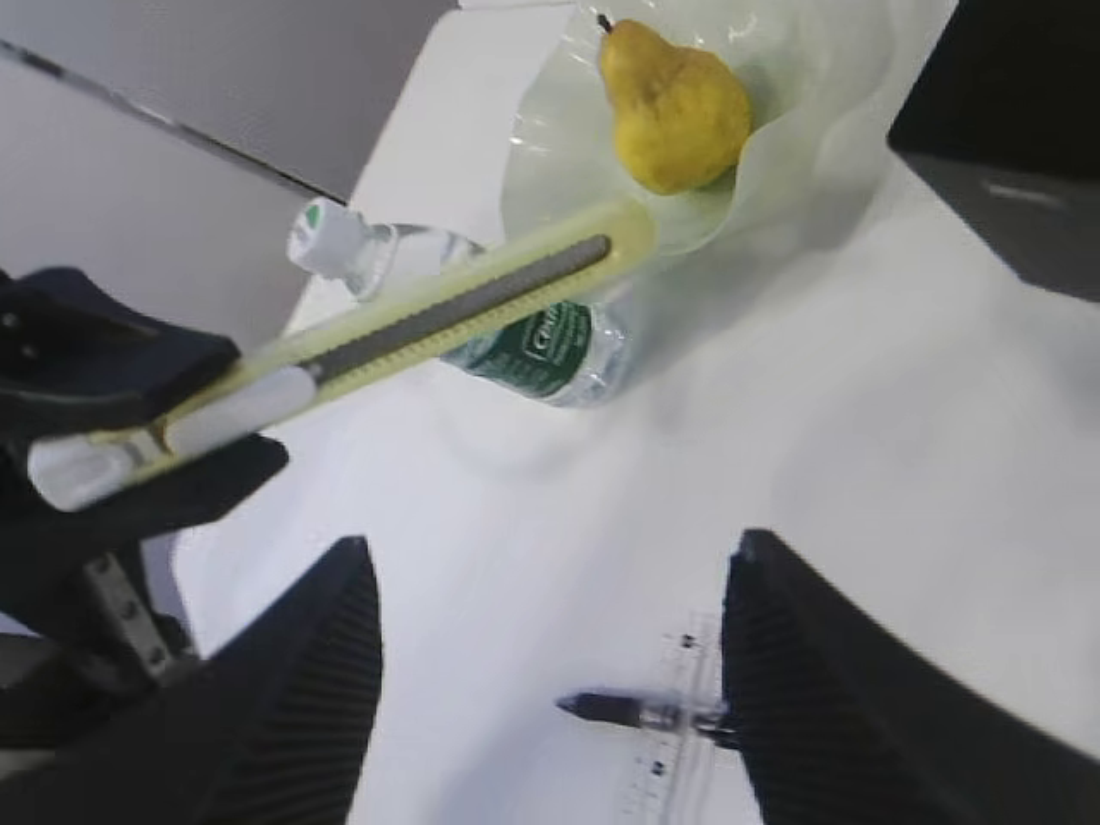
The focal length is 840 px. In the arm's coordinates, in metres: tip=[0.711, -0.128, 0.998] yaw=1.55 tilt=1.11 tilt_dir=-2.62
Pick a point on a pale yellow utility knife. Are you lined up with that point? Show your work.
Pale yellow utility knife: pixel (432, 317)
Spot straight below the gripper: (1049, 675)
Offset right in the image ≈ -0.038 m
Offset up in the image ≈ 0.058 m
Image right, in the arm's axes = (cos(yaw), sin(yaw)) = (cos(1.55), sin(1.55)) = (0.021, 1.000)
Image up, in the arm's axes = (-sin(yaw), cos(yaw)) = (-1.000, 0.021)
Move = offset right × image right + offset up × image up = -0.038 × (0.021, 1.000) + 0.058 × (-1.000, 0.021) = (-0.059, -0.037) m
New position = tip + move = (0.711, -0.128) + (-0.059, -0.037) = (0.652, -0.165) m
Distance to move = √((-0.059)² + (-0.037)²) = 0.070 m
Lined up (within 0.02 m)? 0.070 ≥ 0.02, so no
